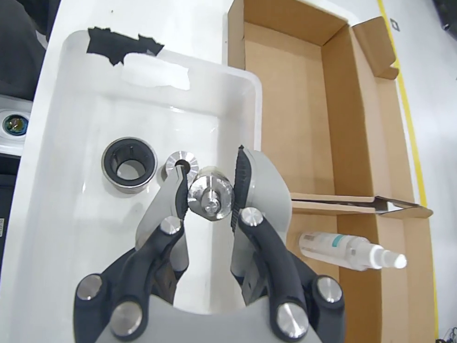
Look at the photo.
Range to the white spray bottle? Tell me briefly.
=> Looks like 25.5 cm.
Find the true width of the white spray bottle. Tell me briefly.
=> Looks like 4.0 cm.
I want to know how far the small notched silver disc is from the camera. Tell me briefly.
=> Roughly 25.3 cm from the viewpoint.
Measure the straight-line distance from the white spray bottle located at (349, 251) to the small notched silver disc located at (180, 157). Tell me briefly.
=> Around 22.7 cm.
